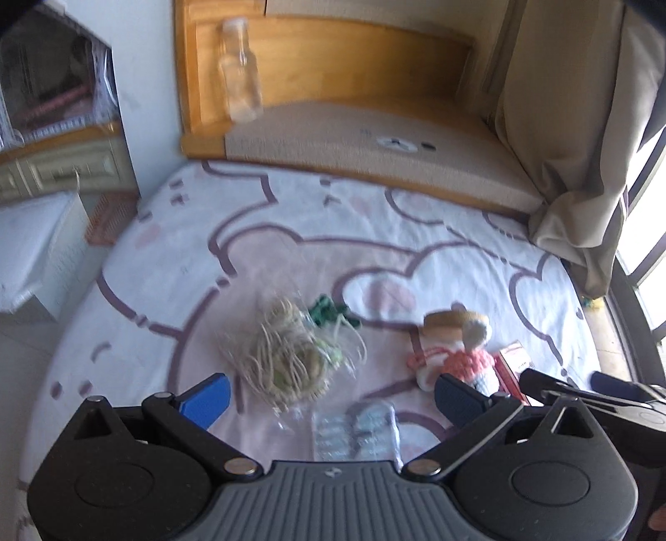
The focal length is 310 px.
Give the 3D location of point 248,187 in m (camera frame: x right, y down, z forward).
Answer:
(-0.123, -0.170, 0.423)

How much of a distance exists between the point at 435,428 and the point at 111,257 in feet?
1.389

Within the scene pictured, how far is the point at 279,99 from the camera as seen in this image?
487mm

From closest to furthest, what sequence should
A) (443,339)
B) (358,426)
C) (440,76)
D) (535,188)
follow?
(358,426) → (443,339) → (535,188) → (440,76)

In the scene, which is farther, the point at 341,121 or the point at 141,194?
the point at 141,194

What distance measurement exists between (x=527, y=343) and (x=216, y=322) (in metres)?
0.355

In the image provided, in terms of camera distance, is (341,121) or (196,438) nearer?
(196,438)

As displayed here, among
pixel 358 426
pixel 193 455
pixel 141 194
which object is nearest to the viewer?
pixel 193 455

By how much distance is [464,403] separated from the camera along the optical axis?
107 mm

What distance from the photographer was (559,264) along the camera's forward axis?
442 millimetres

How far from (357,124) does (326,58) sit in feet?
0.571

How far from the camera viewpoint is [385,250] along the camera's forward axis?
1.237 feet

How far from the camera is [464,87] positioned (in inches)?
27.39

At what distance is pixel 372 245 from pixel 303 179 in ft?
0.532

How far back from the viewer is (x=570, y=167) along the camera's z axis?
0.409m

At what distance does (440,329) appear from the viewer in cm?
26.6

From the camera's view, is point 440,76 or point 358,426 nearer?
point 358,426

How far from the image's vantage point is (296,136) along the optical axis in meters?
0.418

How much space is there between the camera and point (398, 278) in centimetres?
34.9

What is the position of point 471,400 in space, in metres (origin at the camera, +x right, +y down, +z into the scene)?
(0.051, 0.036, 0.103)

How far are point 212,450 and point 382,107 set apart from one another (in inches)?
26.30

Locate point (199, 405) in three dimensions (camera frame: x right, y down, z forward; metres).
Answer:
(-0.051, 0.039, 0.108)

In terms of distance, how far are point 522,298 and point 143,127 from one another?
657 mm
